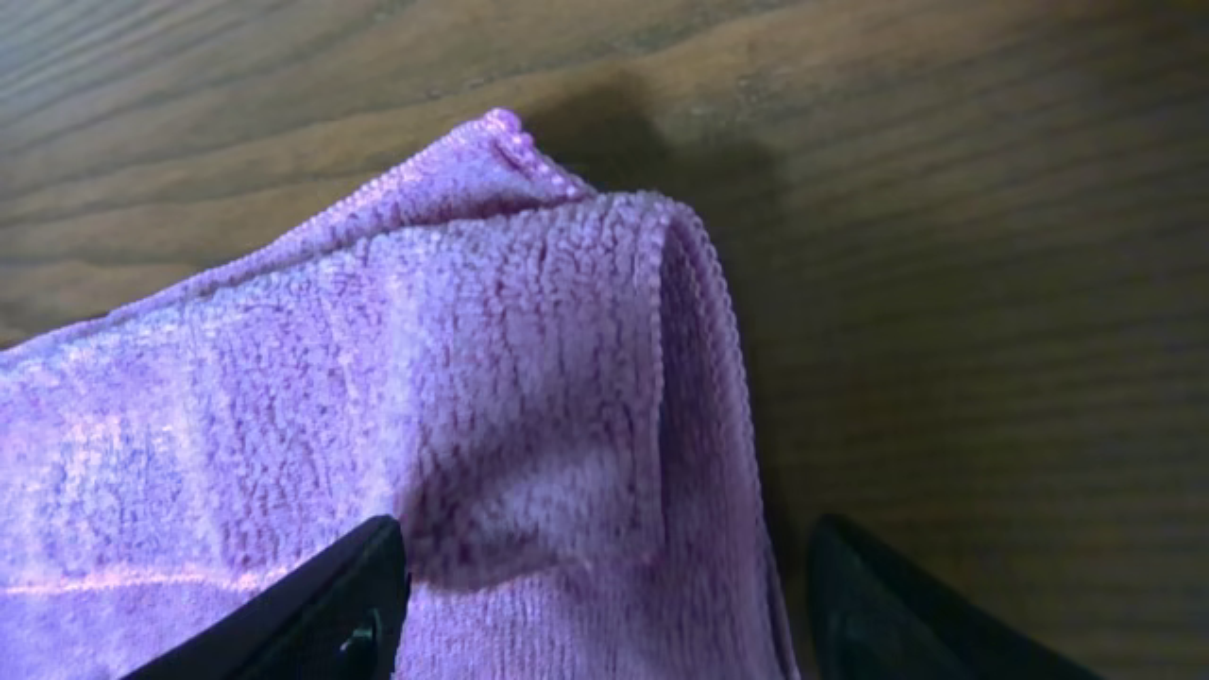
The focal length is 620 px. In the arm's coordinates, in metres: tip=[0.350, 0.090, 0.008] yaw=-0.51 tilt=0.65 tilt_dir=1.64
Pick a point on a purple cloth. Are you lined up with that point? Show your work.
Purple cloth: at (456, 367)
Where the gripper would land if it went straight down: (604, 558)
Gap right in the image: about -0.022 m
Gap up in the image: about 0.030 m
Image right, in the arm's axes = (cos(yaw), sin(yaw)) = (cos(-0.51), sin(-0.51)) = (0.873, -0.488)
Image up, in the arm's axes = (-sin(yaw), cos(yaw)) = (0.488, 0.873)
Move = gap right * image right + gap up * image up = -0.022 * (0.873, -0.488) + 0.030 * (0.488, 0.873) = (-0.005, 0.037) m
New position = tip + move = (0.350, 0.090) + (-0.005, 0.037) = (0.345, 0.127) m
Length of the move = sqrt((-0.005)^2 + 0.037^2) = 0.037 m
Lined up (within 0.02 m)? 0.037 >= 0.02, so no
